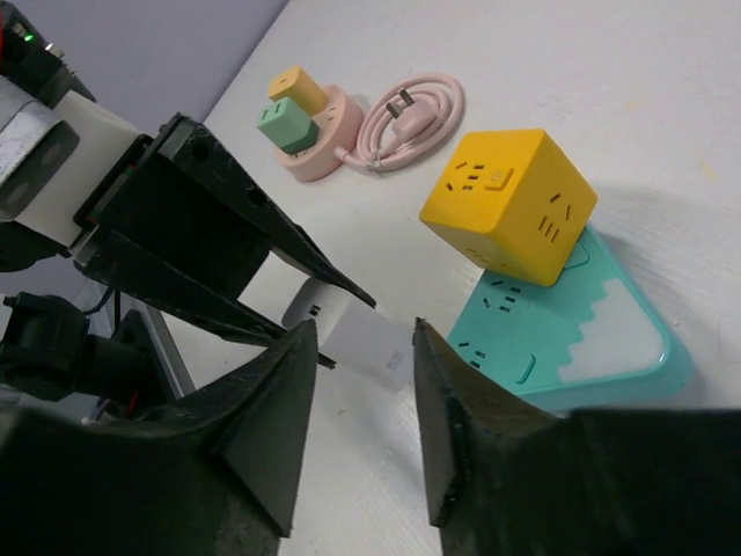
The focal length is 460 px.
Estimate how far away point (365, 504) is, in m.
0.300
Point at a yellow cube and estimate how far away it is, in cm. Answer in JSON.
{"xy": [511, 202], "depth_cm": 21.1}
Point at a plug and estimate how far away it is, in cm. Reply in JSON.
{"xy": [412, 118], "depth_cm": 36.7}
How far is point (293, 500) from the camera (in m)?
0.112
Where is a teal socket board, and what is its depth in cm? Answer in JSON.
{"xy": [580, 342], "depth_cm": 21.8}
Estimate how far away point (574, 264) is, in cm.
23.7
